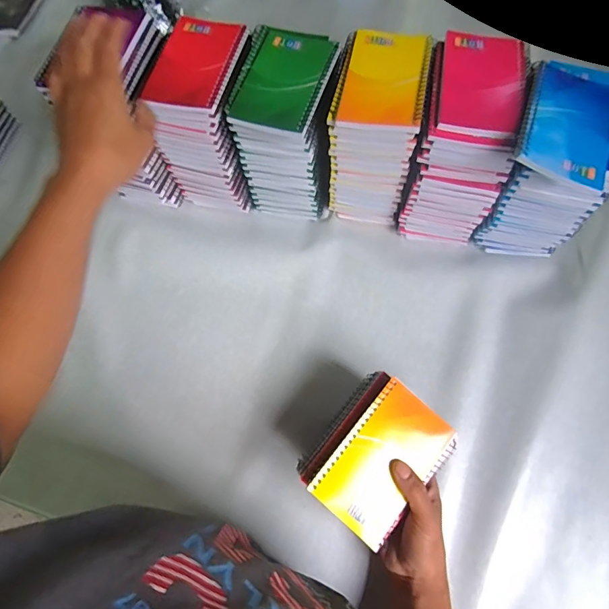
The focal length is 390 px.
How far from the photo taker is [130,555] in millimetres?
222

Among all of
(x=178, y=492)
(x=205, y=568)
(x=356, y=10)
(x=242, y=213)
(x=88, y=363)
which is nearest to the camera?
(x=205, y=568)

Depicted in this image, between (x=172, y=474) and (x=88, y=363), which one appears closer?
(x=172, y=474)

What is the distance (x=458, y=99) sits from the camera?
38.5 centimetres

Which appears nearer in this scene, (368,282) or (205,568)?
(205,568)

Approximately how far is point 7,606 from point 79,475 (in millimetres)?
274

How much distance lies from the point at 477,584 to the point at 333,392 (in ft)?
0.765

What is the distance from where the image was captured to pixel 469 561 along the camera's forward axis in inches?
15.48

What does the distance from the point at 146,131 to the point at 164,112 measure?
0.062 meters

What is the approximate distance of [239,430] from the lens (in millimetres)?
451

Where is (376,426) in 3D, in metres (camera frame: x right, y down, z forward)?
(0.068, 0.115, 0.370)

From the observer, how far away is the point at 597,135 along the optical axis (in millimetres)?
366

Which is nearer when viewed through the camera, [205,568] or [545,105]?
[205,568]

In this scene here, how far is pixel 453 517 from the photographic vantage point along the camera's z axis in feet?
1.356

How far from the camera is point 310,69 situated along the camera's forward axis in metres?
0.407

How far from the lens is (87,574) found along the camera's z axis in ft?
0.657

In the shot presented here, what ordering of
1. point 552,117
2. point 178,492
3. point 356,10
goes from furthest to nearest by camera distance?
1. point 356,10
2. point 178,492
3. point 552,117

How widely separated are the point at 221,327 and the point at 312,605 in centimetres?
31.3

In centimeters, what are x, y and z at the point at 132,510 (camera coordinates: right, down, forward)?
(-11.4, 13.7, 26.2)

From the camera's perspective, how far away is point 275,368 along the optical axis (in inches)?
18.86

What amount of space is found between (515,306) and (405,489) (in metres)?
0.269

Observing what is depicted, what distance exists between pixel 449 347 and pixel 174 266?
0.371 meters

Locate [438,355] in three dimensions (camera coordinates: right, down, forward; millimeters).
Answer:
(160, 61, 472)
